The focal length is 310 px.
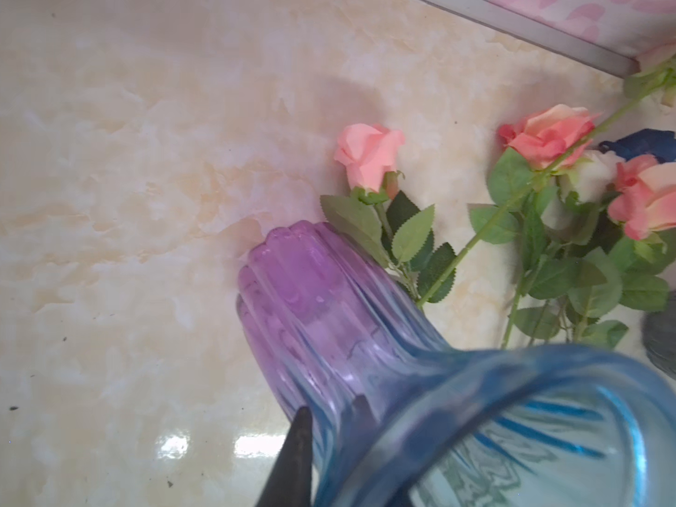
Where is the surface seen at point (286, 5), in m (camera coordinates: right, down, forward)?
(-0.043, -0.191, 0.251)

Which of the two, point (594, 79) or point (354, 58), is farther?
point (594, 79)

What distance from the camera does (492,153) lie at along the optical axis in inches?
12.10

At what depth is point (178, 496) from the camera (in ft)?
0.858

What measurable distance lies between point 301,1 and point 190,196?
0.580 ft

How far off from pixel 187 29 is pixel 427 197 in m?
0.237

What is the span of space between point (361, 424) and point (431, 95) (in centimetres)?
28.4

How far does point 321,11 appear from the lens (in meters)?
0.258

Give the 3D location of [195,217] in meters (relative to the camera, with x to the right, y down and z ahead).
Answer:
(-0.115, -0.027, 0.247)

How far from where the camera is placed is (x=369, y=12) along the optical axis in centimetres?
26.8

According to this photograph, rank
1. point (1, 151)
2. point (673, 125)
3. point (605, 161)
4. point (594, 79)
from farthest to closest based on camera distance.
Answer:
point (673, 125), point (594, 79), point (605, 161), point (1, 151)

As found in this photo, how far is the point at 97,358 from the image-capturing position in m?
0.238

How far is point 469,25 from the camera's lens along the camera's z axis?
0.958 ft

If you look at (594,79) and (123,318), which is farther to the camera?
(594,79)

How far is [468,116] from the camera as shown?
0.979ft

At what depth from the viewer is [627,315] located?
0.368 m

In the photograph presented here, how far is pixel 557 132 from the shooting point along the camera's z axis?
10.70 inches

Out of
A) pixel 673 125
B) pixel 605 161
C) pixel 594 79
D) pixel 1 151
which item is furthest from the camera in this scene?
pixel 673 125

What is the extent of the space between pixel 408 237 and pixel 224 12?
0.223 m

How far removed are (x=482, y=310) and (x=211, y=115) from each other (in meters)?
0.301

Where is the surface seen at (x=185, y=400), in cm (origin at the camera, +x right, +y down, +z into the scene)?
(-12.6, 11.3, 25.7)

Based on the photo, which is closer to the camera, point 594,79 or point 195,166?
point 195,166

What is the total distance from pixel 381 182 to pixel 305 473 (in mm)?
202
